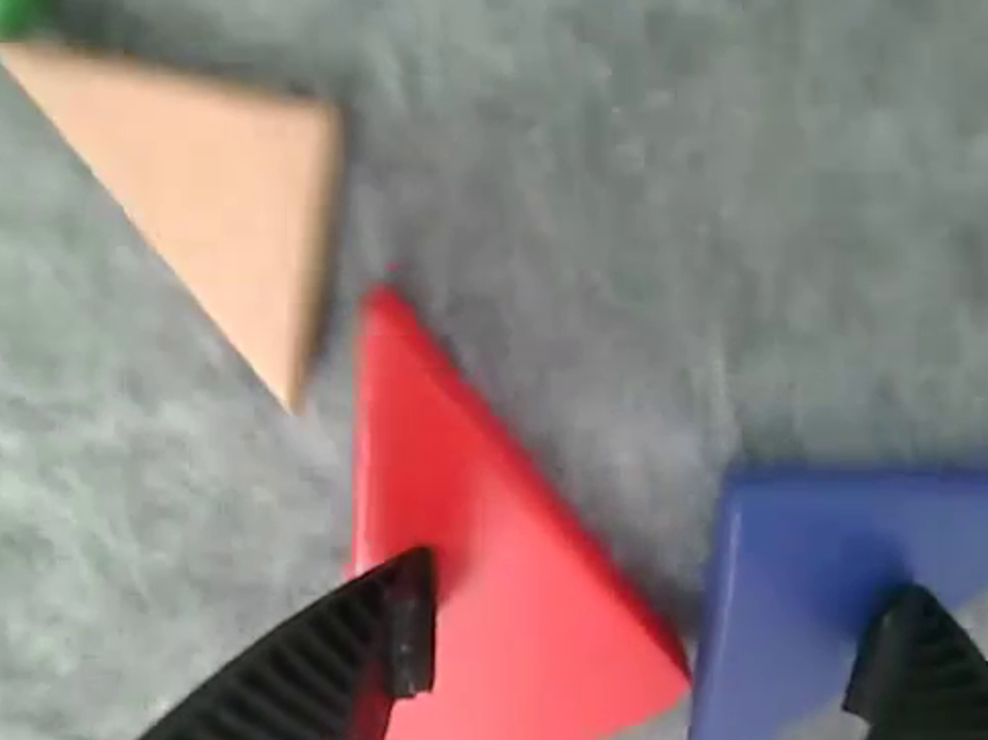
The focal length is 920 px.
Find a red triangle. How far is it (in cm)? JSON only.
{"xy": [484, 558], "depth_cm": 12.1}
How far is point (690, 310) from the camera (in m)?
0.109
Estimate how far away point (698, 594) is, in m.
0.128
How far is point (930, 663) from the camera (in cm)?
10.0
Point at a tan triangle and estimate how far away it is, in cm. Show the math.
Pixel: (218, 177)
Opposite edges: (138, 230), (299, 98)
Size in the image = sqrt((299 - 138)^2 + (230 - 98)^2) = 208 px
Actual size ≈ 2.2 cm
Depth = focal length * actual size / size in the image = 920 * 2.2 / 208 = 9.7 cm
